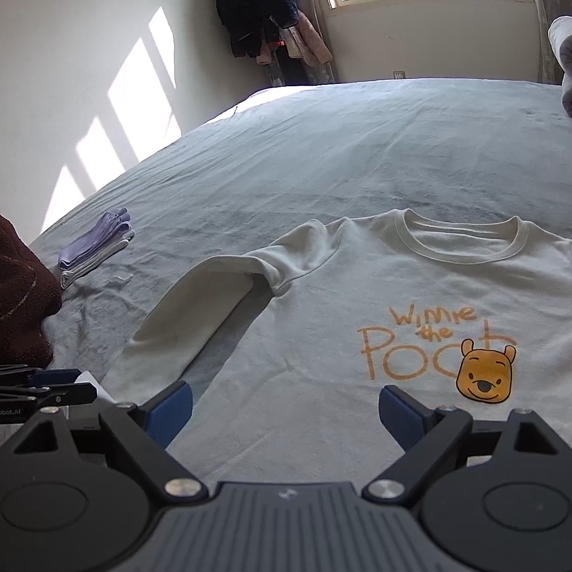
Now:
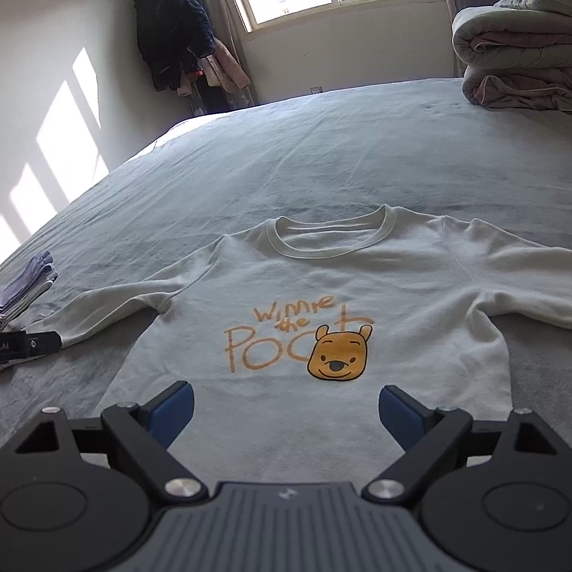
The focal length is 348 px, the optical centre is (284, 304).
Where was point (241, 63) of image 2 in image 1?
[323, 38]
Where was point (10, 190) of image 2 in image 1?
[76, 142]
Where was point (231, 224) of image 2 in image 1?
[346, 207]
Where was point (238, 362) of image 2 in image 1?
[378, 368]
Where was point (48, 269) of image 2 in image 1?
[125, 227]
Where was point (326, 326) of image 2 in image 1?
[470, 341]
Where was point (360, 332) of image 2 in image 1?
[504, 352]
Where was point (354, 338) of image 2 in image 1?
[500, 358]
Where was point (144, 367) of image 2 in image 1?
[261, 358]
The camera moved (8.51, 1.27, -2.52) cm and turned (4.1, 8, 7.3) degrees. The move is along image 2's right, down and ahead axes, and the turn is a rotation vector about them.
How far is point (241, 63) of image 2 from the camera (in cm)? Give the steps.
Same point in image 1: (323, 38)
Lens distortion: too large to triangulate
Depth by eye: about 218.4 cm
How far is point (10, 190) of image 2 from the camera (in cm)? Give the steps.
Same point in image 1: (76, 142)
Lens distortion: too large to triangulate
Depth by eye: about 137.8 cm
